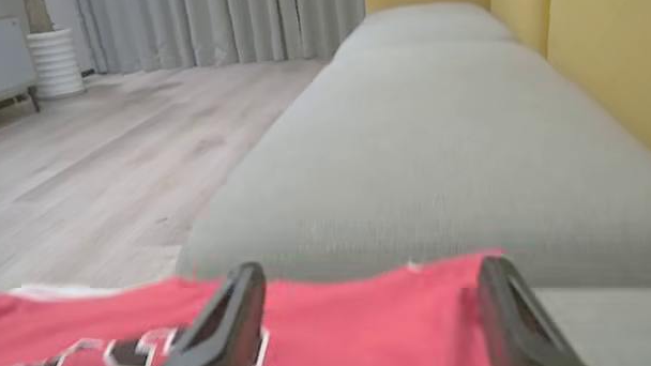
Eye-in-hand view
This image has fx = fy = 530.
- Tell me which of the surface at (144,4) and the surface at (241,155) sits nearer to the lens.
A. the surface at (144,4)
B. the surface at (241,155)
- B.
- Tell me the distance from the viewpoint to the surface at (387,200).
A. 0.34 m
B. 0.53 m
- B.
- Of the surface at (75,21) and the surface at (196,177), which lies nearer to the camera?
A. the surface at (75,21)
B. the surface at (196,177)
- B.
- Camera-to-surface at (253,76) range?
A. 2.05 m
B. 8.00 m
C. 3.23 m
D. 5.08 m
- C.
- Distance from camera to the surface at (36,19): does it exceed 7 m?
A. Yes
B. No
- B.
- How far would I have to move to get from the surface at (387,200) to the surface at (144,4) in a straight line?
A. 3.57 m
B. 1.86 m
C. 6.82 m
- A.
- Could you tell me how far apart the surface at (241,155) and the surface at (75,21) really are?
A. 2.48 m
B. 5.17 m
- A.
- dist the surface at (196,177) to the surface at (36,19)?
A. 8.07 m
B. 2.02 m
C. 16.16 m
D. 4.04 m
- B.
